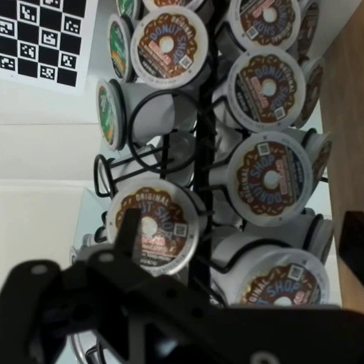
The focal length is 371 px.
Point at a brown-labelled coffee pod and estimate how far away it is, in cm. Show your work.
Position in the image: (169, 238)
Edge pixels: (116, 193), (194, 252)
Apparent size = √((194 − 116)² + (252 − 193)²) = 98 px
Physical size ≈ 4.9 cm
Distance = focal length × physical size / apparent size = 371 × 4.9 / 98 = 18.6 cm
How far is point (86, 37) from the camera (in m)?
0.363
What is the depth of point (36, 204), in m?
0.581
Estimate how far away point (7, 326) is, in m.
0.085
